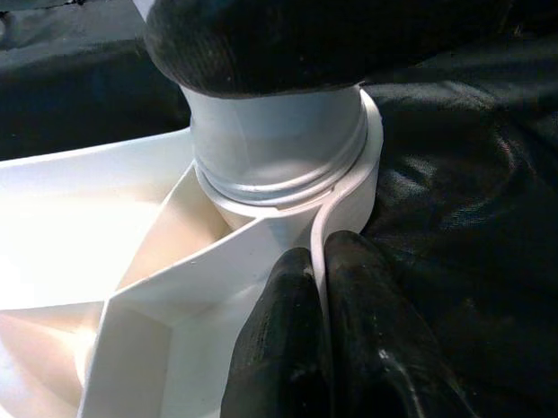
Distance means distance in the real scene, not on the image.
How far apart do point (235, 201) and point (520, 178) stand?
0.097 meters

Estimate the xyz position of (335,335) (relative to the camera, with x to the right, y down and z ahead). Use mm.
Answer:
(10, 23, 66)

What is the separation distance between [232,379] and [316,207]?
0.046 meters

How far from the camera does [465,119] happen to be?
0.446ft

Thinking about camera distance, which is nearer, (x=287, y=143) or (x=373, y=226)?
(x=287, y=143)

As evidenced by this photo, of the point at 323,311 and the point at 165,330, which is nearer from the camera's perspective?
the point at 323,311

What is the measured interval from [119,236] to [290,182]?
0.118 m

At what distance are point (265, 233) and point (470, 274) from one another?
62mm

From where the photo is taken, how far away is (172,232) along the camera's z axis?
135mm

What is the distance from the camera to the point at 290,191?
0.092 meters

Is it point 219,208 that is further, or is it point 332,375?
point 219,208

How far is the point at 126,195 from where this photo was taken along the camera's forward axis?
175 mm

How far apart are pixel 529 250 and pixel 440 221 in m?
0.026

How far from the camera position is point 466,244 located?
0.113 meters

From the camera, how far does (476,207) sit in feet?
0.391

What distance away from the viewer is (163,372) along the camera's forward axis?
0.126 metres

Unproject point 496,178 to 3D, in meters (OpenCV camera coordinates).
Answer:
(0.074, -0.010, 0.124)

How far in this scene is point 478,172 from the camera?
126mm

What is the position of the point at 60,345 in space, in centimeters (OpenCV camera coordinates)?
(-8.6, 5.4, 14.3)

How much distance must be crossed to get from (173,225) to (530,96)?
0.142 metres

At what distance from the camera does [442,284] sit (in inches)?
4.19

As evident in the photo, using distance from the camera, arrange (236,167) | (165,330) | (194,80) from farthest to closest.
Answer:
1. (165,330)
2. (236,167)
3. (194,80)

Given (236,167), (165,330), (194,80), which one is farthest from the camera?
(165,330)
